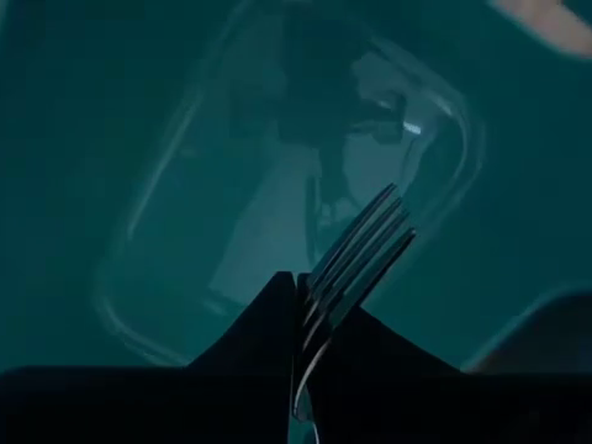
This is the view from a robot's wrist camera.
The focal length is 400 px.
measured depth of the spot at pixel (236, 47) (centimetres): 18.8
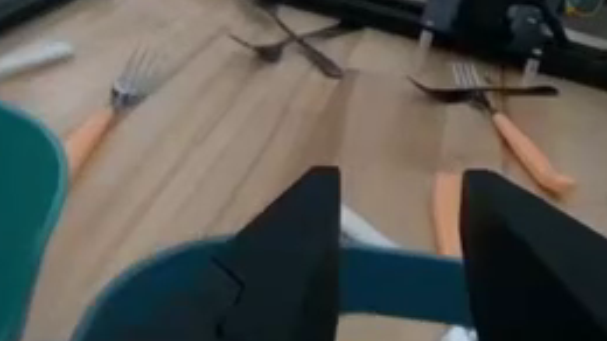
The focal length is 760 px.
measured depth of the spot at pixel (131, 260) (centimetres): 38.6
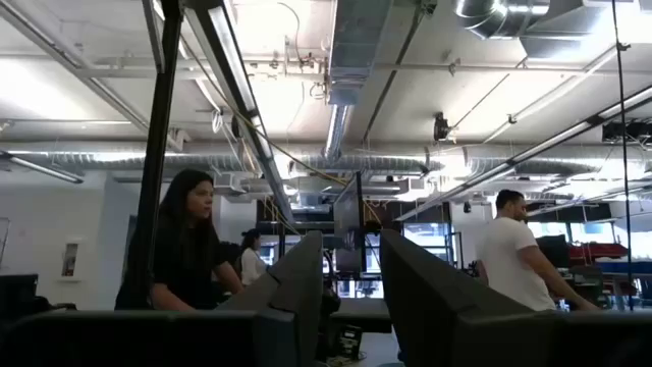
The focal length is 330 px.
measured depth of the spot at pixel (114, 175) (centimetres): 505.5
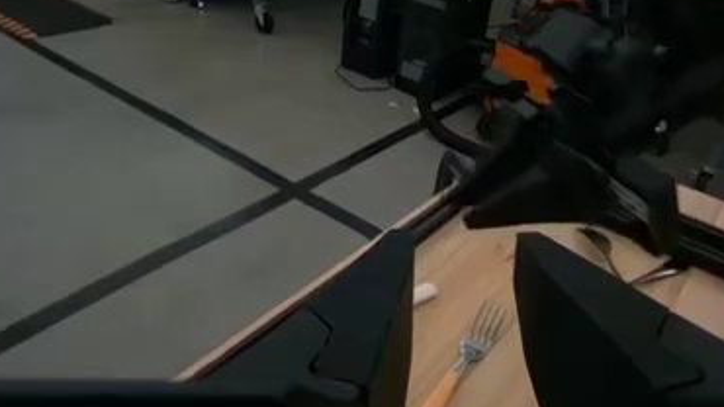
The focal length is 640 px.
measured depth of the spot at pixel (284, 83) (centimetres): 309.7
